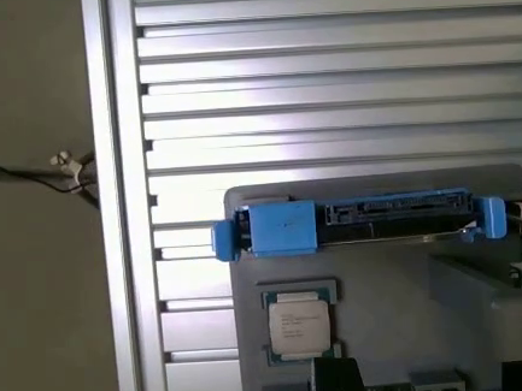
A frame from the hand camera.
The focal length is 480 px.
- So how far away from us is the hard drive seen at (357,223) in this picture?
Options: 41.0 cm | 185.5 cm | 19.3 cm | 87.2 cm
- 19.3 cm
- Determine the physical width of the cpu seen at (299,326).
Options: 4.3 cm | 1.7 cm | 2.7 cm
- 4.3 cm
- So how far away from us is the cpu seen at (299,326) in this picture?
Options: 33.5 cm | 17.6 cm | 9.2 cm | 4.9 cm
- 33.5 cm
